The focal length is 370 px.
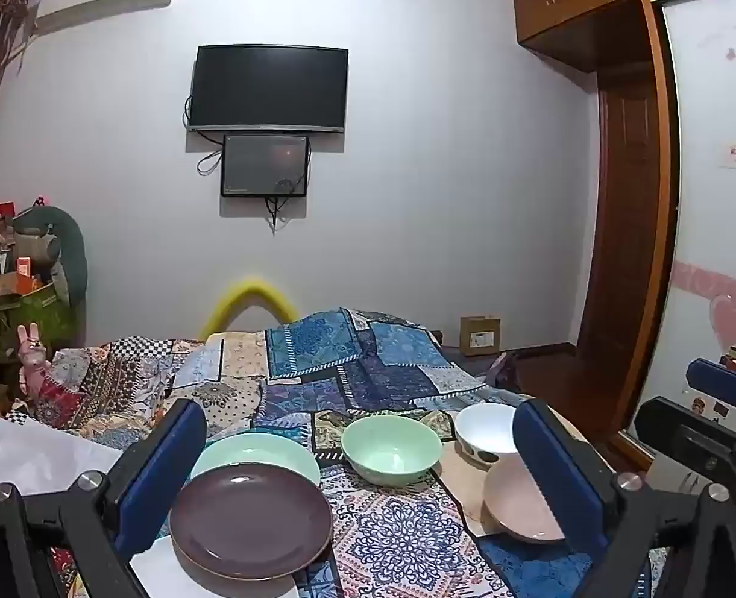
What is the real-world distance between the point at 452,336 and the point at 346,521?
179.6cm

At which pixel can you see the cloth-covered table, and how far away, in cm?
[408, 571], 32.4 cm

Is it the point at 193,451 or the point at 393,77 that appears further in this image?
the point at 393,77

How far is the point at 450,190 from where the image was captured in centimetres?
187.6

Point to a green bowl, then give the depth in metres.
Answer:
(392, 450), 0.544 metres

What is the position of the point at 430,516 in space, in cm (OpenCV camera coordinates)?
(7.8, 26.9, 39.6)

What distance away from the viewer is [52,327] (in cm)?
121.0

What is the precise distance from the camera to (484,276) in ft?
6.791

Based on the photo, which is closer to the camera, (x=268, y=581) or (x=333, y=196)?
(x=268, y=581)

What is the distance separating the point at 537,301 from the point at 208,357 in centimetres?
200.9

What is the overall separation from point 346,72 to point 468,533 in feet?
5.882

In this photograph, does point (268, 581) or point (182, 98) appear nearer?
point (268, 581)

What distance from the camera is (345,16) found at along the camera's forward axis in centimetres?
148.6

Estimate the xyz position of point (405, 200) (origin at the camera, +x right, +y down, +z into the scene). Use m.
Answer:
(0.194, -0.500, 1.829)

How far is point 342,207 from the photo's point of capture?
1.757 metres

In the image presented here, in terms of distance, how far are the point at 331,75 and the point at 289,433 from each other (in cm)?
157.7

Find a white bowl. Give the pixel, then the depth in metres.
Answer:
(487, 429), 0.590 metres

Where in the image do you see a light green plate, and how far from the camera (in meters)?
(264, 453), 0.517 meters

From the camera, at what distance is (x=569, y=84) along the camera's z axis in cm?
189.8

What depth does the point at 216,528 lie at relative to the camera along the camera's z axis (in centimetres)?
34.4

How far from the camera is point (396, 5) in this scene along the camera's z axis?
152.4cm

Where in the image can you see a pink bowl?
[517, 504]

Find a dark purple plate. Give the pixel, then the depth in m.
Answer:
[250, 519], 0.370 m
